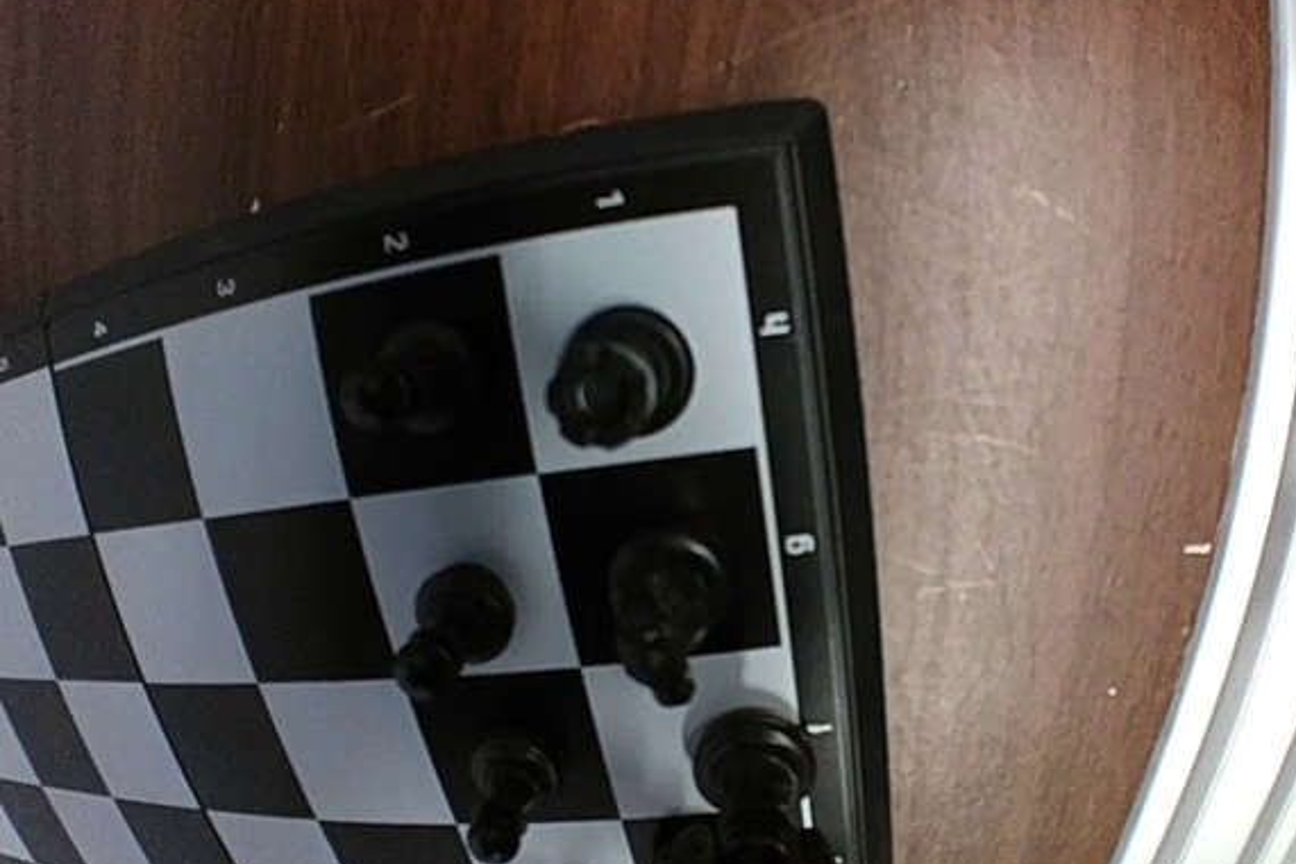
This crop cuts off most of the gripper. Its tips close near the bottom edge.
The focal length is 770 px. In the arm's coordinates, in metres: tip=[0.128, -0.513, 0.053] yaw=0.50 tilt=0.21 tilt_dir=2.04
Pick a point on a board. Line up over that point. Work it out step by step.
Board: at (234, 806)
Spot straight below the gripper: (754, 837)
Gap right in the image ≈ -0.106 m
Gap up in the image ≈ -0.024 m (measured in the arm's xy plane; from this camera angle, the point appears above the landing spot)
Image right, in the arm's axes = (cos(yaw), sin(yaw)) = (cos(0.50), sin(0.50)) = (0.878, 0.479)
Image up, in the arm's axes = (-sin(yaw), cos(yaw)) = (-0.479, 0.878)
Move = gap right · image right + gap up · image up = -0.106 · (0.878, 0.479) + (-0.024) · (-0.479, 0.878) = (-0.082, -0.072) m
New position = tip + move = (0.128, -0.513) + (-0.082, -0.072) = (0.046, -0.585) m
Distance to move = √((-0.082)² + (-0.072)²) = 0.109 m
Lined up before moving (within 0.02 m)? 0.109 ≥ 0.02, so no
